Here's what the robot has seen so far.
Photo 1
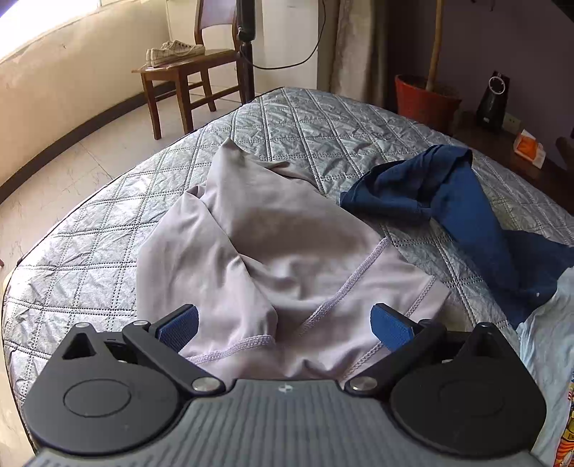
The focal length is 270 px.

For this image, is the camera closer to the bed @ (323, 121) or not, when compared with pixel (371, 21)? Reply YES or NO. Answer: YES
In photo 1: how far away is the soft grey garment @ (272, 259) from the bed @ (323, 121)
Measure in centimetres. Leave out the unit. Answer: 25.3
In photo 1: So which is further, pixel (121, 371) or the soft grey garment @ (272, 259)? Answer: soft grey garment @ (272, 259)
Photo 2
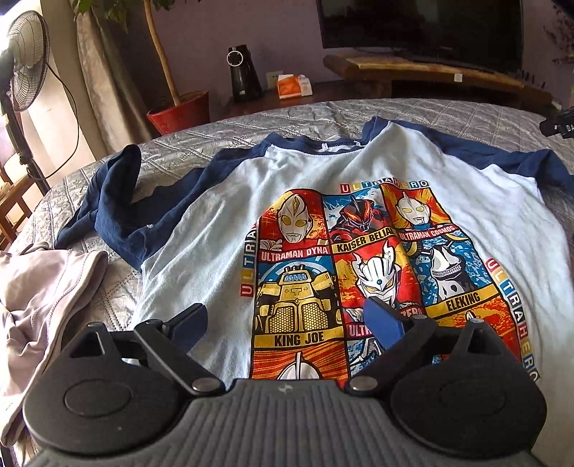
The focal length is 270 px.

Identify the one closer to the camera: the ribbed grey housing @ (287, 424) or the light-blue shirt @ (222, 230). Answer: ribbed grey housing
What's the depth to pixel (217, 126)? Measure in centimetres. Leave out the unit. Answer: 39.4
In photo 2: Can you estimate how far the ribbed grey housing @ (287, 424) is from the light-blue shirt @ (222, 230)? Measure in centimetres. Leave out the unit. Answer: 17.0
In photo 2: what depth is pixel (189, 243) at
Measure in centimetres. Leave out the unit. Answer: 19.8
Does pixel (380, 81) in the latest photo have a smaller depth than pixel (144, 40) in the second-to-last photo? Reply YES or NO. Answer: YES
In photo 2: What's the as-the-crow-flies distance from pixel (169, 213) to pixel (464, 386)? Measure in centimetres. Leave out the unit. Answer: 22.4
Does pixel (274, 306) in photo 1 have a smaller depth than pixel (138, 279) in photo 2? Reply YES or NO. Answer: YES
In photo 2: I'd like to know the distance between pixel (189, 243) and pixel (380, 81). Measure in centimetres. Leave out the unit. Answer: 80.7
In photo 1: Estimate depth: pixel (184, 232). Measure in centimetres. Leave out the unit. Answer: 19.6
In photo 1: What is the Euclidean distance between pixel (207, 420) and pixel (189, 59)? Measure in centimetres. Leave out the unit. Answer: 107.0
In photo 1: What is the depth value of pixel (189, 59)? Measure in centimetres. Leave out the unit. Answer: 76.4
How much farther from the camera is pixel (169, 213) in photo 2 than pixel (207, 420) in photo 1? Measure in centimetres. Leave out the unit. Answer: 16.3
